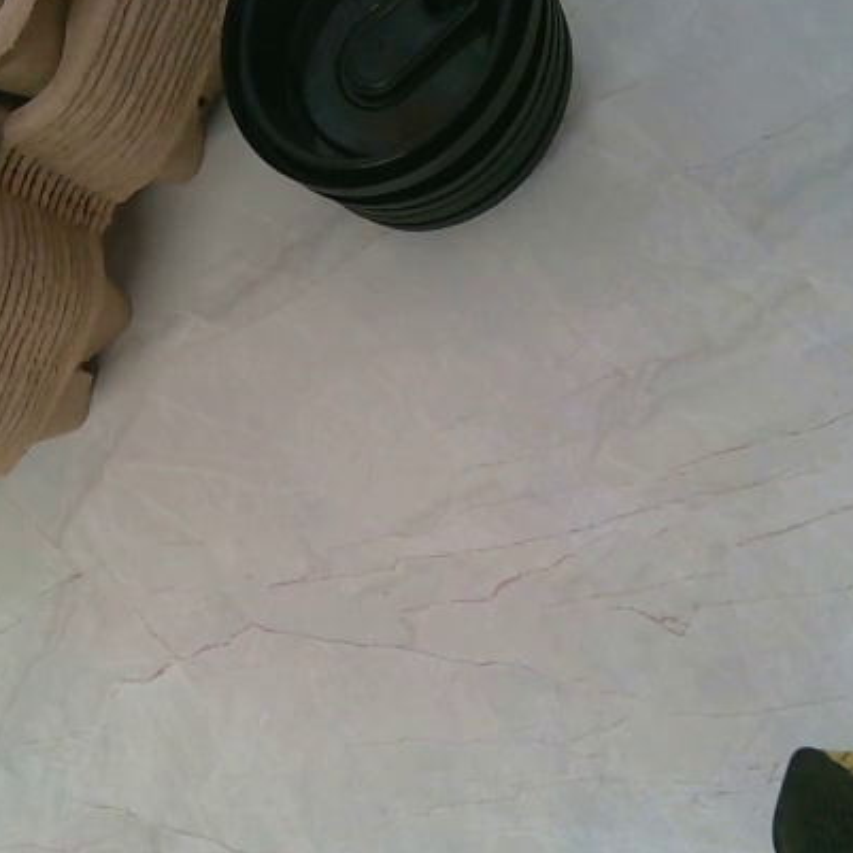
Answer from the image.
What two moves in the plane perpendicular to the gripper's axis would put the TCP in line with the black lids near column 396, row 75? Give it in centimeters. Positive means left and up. -1.0, 7.2
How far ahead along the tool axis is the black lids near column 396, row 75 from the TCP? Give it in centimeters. 19.2
